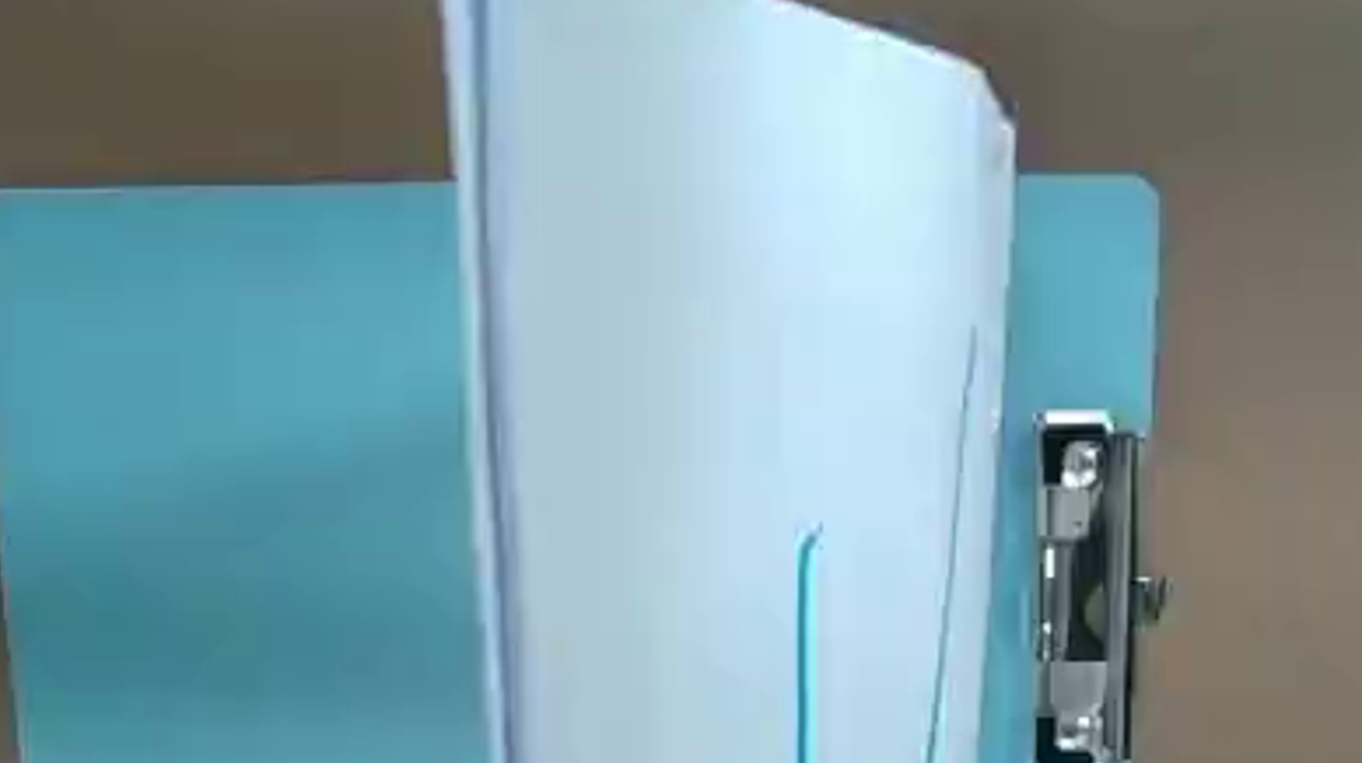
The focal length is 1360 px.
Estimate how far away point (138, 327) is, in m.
0.359
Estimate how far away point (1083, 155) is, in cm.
34.9
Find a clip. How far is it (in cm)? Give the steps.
Pixel: (1076, 600)
Opposite edges: (1038, 591), (1160, 591)
Apparent span = 1160 - 1038 = 122 px
Real span ~ 3.4 cm
Distance from the camera = focal length * real span / apparent span = 1360 * 3.4 / 122 = 37.9 cm
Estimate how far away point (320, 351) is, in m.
0.359
